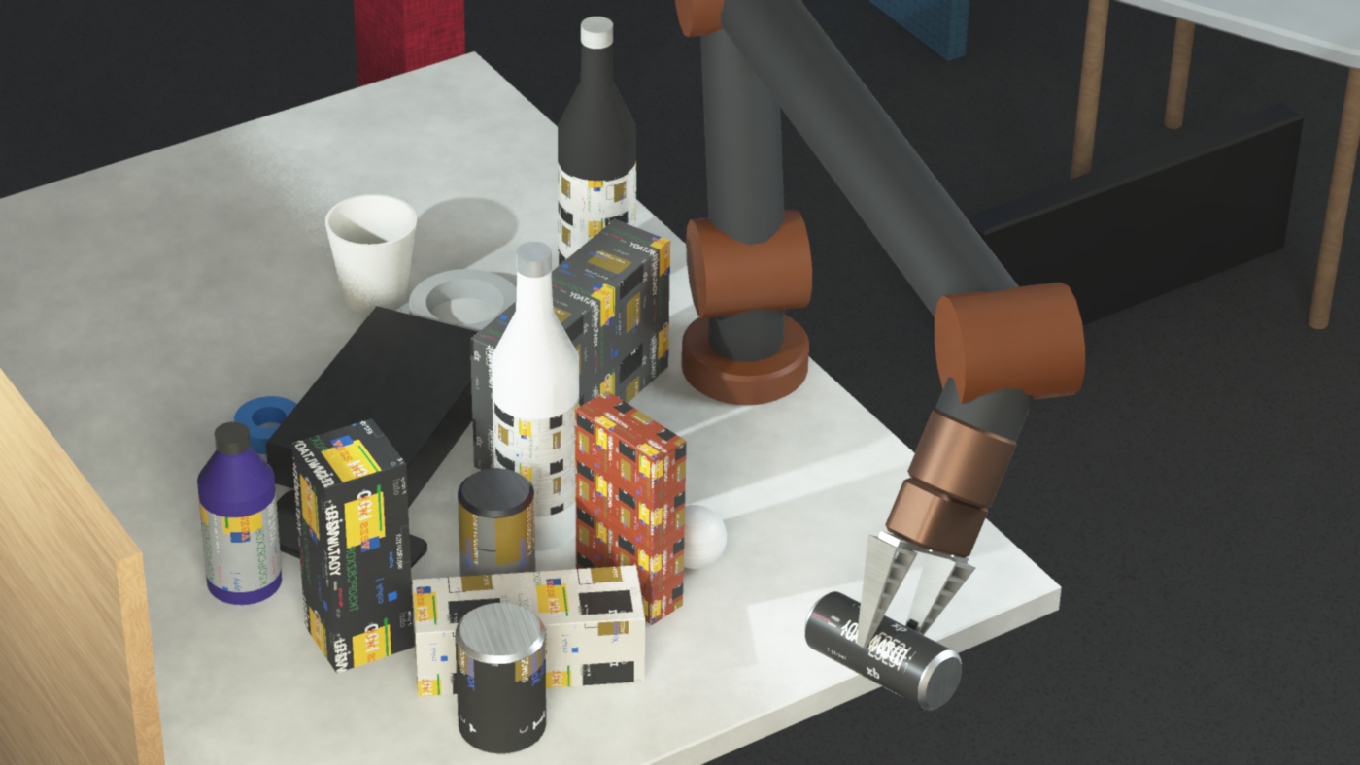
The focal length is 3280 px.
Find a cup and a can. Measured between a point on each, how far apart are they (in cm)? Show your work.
Cup: at (372, 249), depth ≈ 315.7 cm
Can: at (500, 678), depth ≈ 267.3 cm
Offset across the image ≈ 39.8 cm
Depth offset = 315.7 − 267.3 = 48.4 cm
Total distance = √(offset across the image² + depth offset²) = √(39.8² + 48.4²) = 62.7 cm
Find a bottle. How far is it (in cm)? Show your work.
Pixel: (239, 520)
Edges: (200, 516), (276, 510)
Apparent size = √((276 − 200)² + (516 − 510)²) = 76 px
True size ≈ 6.6 cm
Distance = focal length × true size ÷ apparent size = 3280 × 6.6 ÷ 76 = 284.8 cm
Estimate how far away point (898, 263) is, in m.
2.76
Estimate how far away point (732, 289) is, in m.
3.04
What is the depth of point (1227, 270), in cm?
476.7
